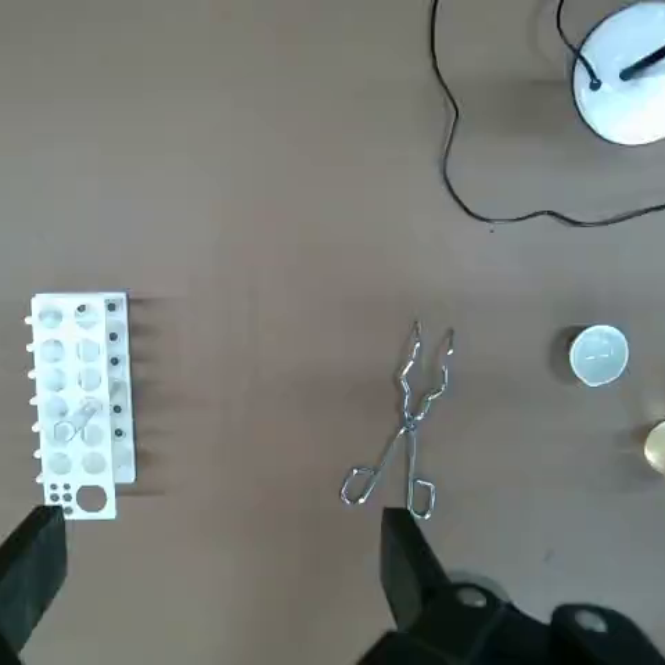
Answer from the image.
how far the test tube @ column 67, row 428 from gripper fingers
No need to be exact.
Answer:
0.40 metres
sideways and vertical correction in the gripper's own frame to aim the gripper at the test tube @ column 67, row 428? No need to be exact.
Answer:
left: 0.18 metres and down: 0.08 metres
